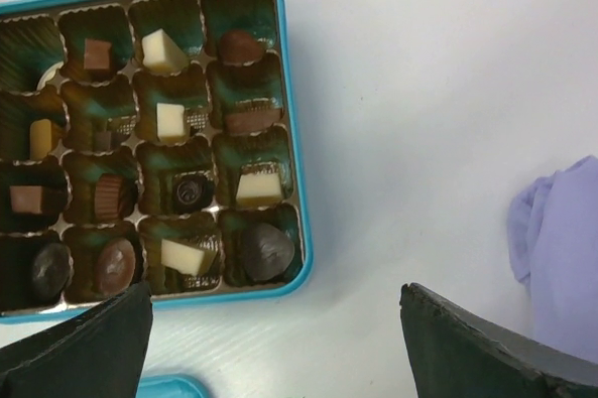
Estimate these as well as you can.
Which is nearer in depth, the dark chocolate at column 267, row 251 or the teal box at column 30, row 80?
Out of the dark chocolate at column 267, row 251 and the teal box at column 30, row 80, closest to the camera is the dark chocolate.
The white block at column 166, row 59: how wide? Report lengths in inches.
For the white block at column 166, row 59, the width is 1.1in.
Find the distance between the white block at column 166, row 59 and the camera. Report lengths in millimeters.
The range from the camera to the white block at column 166, row 59 is 257mm.
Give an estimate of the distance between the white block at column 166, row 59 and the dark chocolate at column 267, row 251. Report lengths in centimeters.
A string stretched from the white block at column 166, row 59 to the dark chocolate at column 267, row 251 would measure 12.9cm.
